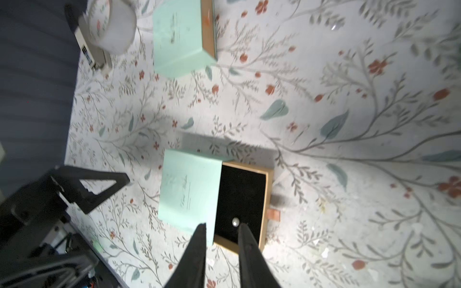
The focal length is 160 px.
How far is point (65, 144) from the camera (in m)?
0.52
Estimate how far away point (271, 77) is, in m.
0.19
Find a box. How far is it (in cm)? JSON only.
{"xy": [185, 39], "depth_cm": 21.3}
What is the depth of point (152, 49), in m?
0.30
